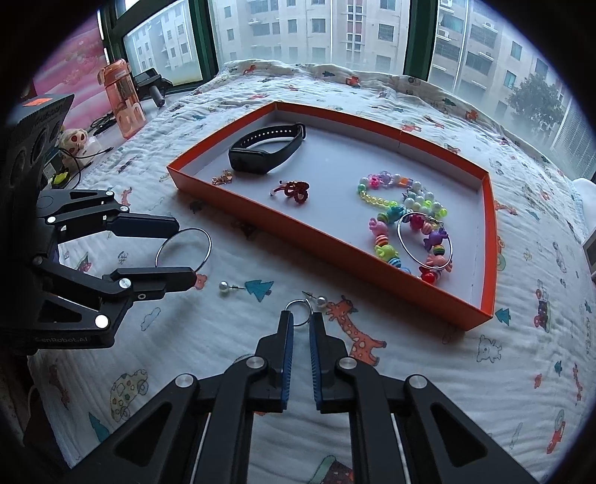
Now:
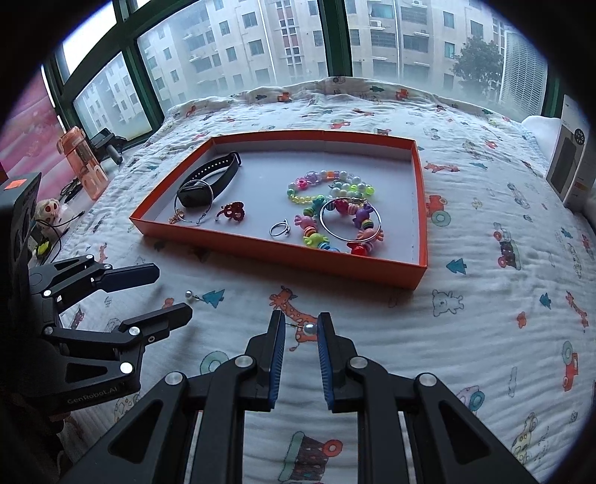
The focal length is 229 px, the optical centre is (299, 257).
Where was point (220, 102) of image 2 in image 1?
[283, 68]
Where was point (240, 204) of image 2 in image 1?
[306, 185]
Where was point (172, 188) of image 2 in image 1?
[221, 146]
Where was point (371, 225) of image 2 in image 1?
[442, 253]
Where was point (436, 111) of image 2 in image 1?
[501, 144]
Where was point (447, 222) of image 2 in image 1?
[502, 267]
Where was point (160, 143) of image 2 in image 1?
[210, 95]
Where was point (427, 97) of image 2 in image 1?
[494, 126]
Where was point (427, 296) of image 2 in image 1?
[475, 340]
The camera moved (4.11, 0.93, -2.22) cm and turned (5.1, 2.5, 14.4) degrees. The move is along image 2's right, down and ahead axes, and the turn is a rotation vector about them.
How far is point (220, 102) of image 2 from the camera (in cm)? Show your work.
Match in image 1: (283, 68)
Lens distortion: too large to triangulate
Depth ≈ 48.3 cm
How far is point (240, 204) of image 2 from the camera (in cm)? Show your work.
Match in image 1: (306, 185)
Lens distortion: small
With the camera's turn undone = (306, 185) rotated by (-5.1, -2.5, -14.4) degrees = (281, 208)
Shift in x = 281 − 240 = 41 px
Pixels from centre = 281 − 299 = -18 px
Depth = (focal length × move right − pixels from centre × move ahead) ÷ shift = (229 × 4.11 − (-18) × (-2.22)) ÷ 41 = (941.19 − 39.96) ÷ 41 = 901.23 ÷ 41 = 22.0 cm
